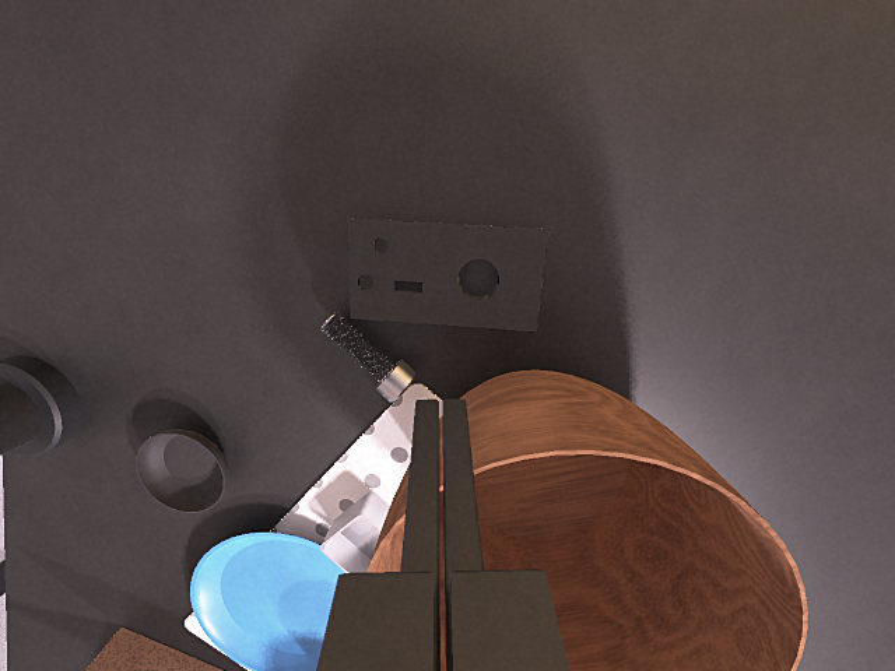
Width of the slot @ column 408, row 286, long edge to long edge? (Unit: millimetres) 8
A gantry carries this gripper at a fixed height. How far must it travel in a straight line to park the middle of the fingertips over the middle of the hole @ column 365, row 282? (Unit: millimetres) 75
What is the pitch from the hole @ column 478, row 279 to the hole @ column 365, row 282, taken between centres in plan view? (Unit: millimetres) 83
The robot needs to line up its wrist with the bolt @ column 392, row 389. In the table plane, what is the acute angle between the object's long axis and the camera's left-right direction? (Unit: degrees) 44
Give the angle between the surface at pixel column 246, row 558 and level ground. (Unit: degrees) 0
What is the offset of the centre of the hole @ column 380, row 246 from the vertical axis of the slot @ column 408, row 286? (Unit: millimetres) 35
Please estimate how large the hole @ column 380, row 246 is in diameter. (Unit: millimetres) 11
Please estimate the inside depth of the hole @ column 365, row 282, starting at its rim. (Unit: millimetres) 4
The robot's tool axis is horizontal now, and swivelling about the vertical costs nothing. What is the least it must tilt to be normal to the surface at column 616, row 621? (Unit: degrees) 7
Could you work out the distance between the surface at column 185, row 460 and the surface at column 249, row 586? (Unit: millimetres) 148
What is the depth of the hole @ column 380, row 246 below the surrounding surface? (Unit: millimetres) 4
